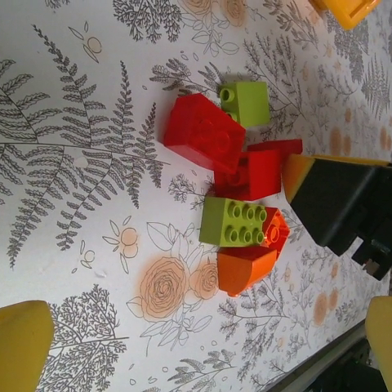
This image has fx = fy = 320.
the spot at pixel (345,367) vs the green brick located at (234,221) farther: the spot at pixel (345,367)
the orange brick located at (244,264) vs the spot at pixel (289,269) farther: the spot at pixel (289,269)
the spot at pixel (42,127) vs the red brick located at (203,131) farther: the red brick located at (203,131)
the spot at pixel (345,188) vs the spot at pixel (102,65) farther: the spot at pixel (345,188)
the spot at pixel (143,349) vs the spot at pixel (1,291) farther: the spot at pixel (143,349)
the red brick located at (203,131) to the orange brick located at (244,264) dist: 10 centimeters
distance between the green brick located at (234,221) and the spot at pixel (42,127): 13 centimeters
